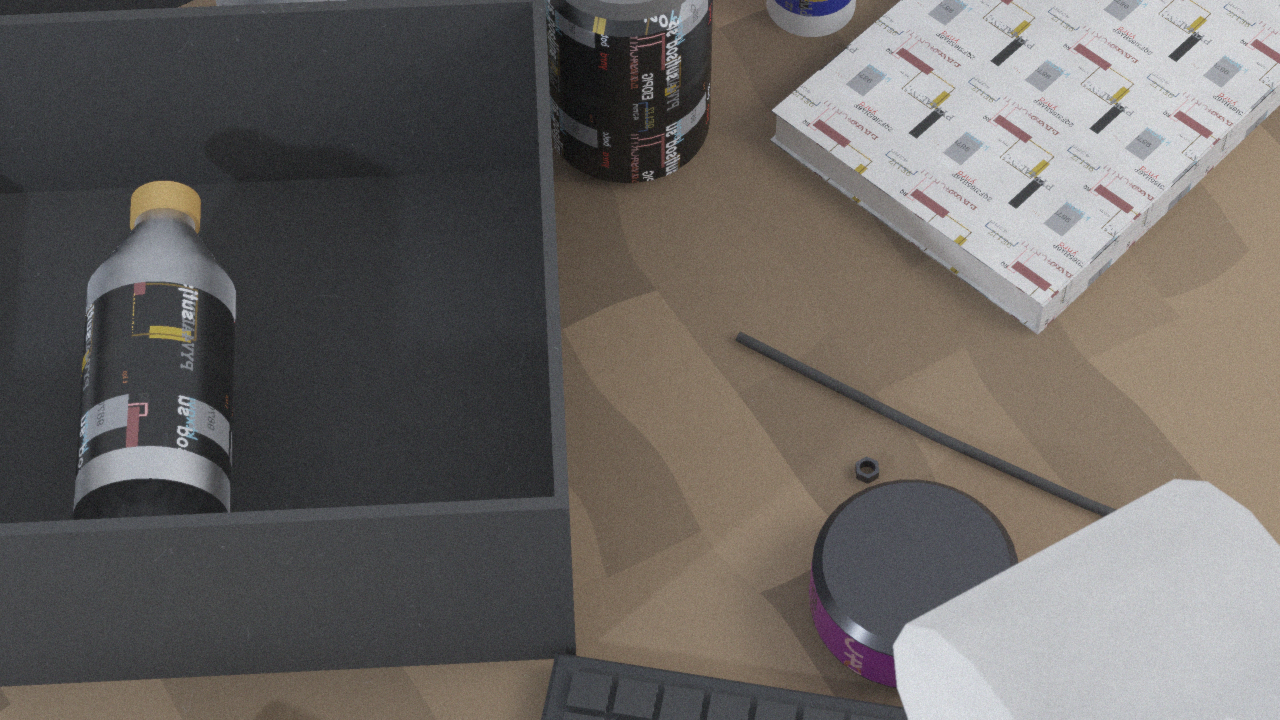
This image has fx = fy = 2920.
[INFO] depth at the nut at <870, 464>: 1.26 m.
[INFO] 3D dist the nut at <870, 464> to the can at <898, 566>: 0.08 m.
[INFO] true distance the point at <1231, 23> to the bottle at <157, 369>: 0.53 m.
[INFO] the bottle at <157, 369> depth from viewpoint: 1.18 m.
[INFO] the point at <499, 109> camera distance: 1.31 m.
[INFO] the can at <898, 566> depth estimate: 1.19 m.
[INFO] the point at <259, 156> depth: 1.33 m.
[INFO] distance from camera to the point at <1231, 23>: 1.37 m.
